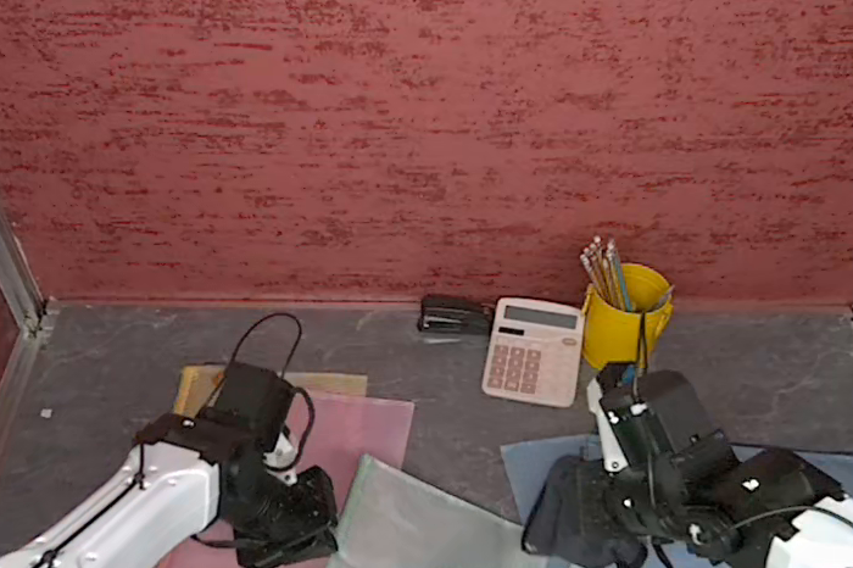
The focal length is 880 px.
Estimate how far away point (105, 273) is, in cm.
122.8
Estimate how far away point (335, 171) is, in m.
1.079
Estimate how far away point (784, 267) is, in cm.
119.9
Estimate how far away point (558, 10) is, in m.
0.923
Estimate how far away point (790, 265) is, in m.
1.193
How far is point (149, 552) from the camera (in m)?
0.574
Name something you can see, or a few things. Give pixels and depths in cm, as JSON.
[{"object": "pencils in mug", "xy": [602, 262], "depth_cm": 105.6}, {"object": "black stapler", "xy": [441, 317], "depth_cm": 120.4}]
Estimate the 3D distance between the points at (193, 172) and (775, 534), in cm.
82.3
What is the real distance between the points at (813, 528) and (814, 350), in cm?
73.0
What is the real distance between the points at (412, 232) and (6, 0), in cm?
52.6
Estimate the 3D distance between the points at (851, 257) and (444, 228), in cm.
56.0
